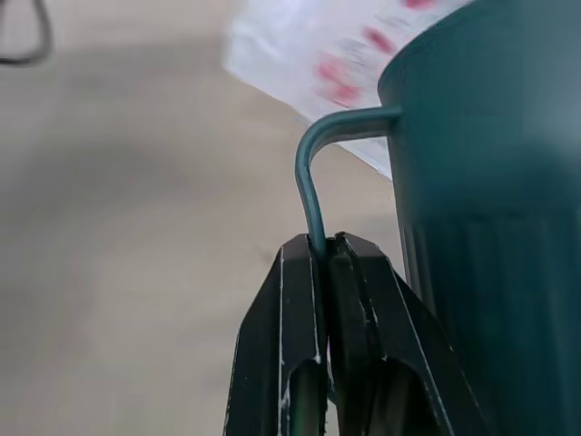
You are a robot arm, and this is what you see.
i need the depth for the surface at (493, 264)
I'd estimate 7.0 centimetres.
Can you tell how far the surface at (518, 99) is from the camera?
The depth is 7.1 centimetres.
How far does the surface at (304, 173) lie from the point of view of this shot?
I'd estimate 8.9 centimetres.
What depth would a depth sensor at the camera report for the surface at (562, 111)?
The surface at (562, 111) sits about 6.9 centimetres away.
